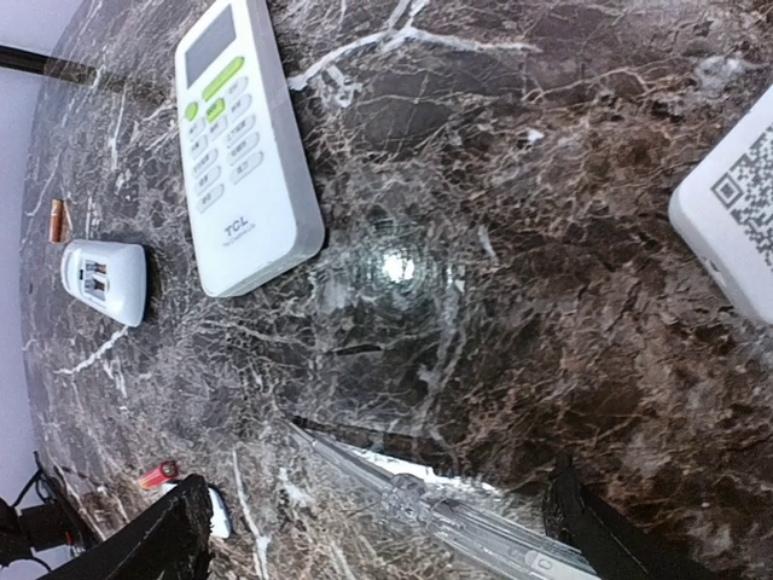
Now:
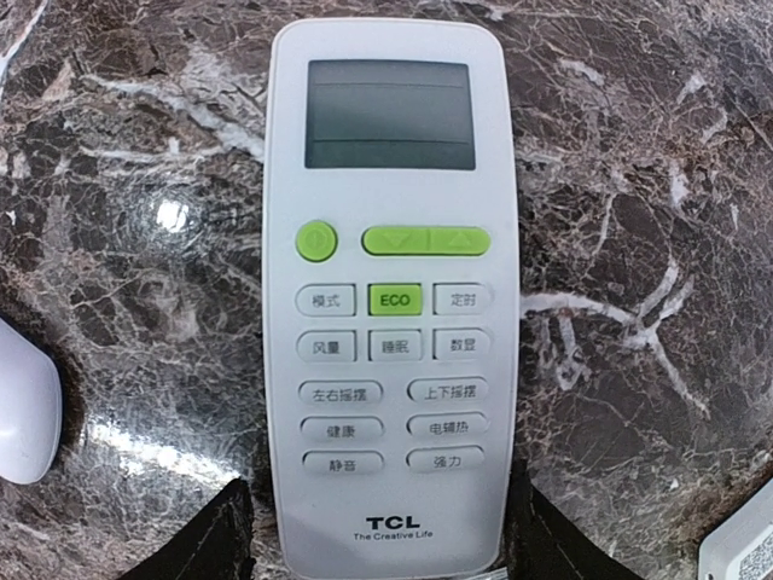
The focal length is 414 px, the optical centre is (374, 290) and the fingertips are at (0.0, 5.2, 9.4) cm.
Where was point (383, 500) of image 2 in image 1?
[228, 212]
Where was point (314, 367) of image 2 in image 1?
[194, 160]
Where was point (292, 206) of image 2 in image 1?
[185, 106]
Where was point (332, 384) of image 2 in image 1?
[198, 160]
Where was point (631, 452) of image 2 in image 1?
[436, 121]
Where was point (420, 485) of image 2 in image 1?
[236, 194]
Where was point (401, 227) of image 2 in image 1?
[213, 81]
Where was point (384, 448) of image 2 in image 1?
[222, 180]
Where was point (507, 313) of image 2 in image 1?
[255, 81]
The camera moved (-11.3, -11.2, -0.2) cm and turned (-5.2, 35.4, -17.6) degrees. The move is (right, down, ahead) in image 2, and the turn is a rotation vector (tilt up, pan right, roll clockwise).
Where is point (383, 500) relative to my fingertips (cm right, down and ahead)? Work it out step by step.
Match in image 1: (228, 212)
Lens distortion: noticeable, but triangulation still works here
Without the rotation = (228, 212) rotated by (5.2, -35.4, 17.6) degrees = (-149, -12)
Shift in x = -149 - 383 = -532 px
Pixels from centre = -149 - 374 = -523 px
Depth = (focal length · move right - pixels from centre · move ahead) / shift = (414 · (-11.3) - (-523) · (-0.2)) / (-532) = (-4678.2 - 104.6) / (-532) = -4782.8 / (-532) = 9.0 cm
Right of the camera ≈ 0.2 cm
Down from the camera ≈ 5.0 cm
From the fingertips = (right, down, depth) - fingertips = (0.2, 5.0, 9.0) - (0.0, 5.2, 9.4) = (0.2, -0.2, -0.4) cm
Would the fingertips close on that exact spot? yes
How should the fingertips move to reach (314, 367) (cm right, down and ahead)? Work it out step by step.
Match in image 1: (194, 160)
Lens distortion: too large to triangulate
Depth ≈ 8.4 cm
Right of the camera = (x - centre x) · depth / focal length = (314 - 374) · 8.4 / 414 = -1.2 cm
Down from the camera = (y - centre y) · depth / focal length = (367 - 290) · 8.4 / 414 = 1.6 cm
From the fingertips = (right, down, depth) - fingertips = (-1.2, 1.6, 8.4) - (0.0, 5.2, 9.4) = (-1.2, -3.6, -1.0) cm
Would the fingertips close on that exact spot? no
